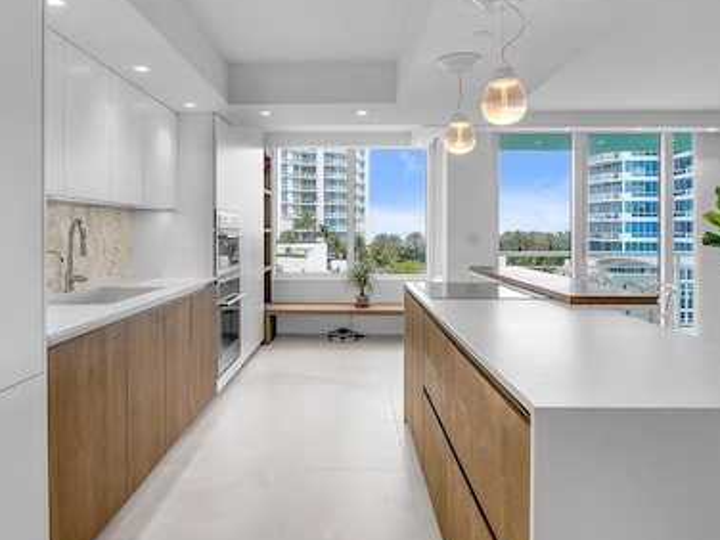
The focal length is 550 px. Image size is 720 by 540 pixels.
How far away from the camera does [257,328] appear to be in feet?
18.7

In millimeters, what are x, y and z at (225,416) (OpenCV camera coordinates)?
(-924, 988, 3756)

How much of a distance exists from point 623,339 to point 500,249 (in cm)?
441

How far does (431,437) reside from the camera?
2.49 meters

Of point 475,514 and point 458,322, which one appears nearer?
point 475,514

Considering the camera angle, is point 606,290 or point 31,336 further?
point 606,290

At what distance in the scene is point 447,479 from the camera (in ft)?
6.87

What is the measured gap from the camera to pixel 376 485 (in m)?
2.79

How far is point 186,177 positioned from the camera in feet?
13.8

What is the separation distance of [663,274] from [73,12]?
6210mm

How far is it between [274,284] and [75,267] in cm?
348

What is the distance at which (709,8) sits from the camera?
299 centimetres

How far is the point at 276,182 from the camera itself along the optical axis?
662 centimetres

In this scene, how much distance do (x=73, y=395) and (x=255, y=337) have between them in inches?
141

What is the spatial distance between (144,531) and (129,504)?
0.27 meters

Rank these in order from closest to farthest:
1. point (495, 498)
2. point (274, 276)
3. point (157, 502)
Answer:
point (495, 498)
point (157, 502)
point (274, 276)

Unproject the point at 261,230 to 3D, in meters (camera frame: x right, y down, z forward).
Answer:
(-1.06, -0.43, 5.82)

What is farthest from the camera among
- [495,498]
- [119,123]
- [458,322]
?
[119,123]

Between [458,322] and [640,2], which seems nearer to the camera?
[458,322]

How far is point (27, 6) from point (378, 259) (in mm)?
5100

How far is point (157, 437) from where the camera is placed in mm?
2917

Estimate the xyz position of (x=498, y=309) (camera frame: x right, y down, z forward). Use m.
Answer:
(0.63, 0.17, 2.54)

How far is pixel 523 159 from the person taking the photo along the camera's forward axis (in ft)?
20.1
